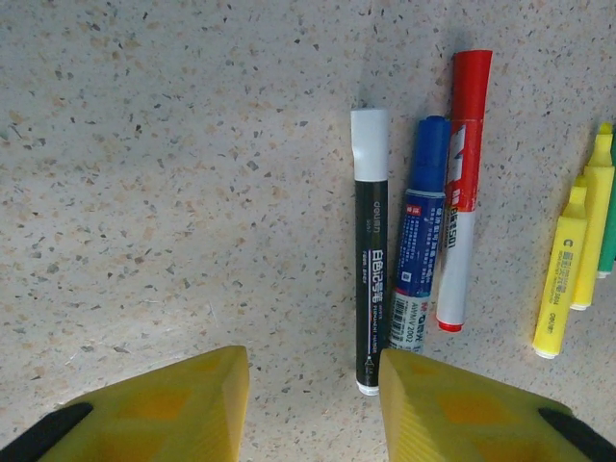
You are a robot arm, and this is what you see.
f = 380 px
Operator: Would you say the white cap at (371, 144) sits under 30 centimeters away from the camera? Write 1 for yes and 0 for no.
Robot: 1
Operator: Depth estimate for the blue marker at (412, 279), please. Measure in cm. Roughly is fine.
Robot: 18
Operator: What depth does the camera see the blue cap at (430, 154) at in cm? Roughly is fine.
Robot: 17
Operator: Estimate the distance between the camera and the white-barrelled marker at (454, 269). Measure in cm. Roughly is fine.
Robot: 20
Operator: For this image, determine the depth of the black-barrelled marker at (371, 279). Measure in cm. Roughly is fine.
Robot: 18
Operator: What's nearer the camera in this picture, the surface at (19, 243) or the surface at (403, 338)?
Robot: surface at (19, 243)
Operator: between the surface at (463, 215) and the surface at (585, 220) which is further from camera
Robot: surface at (585, 220)
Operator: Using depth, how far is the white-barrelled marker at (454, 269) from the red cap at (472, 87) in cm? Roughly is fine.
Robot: 9
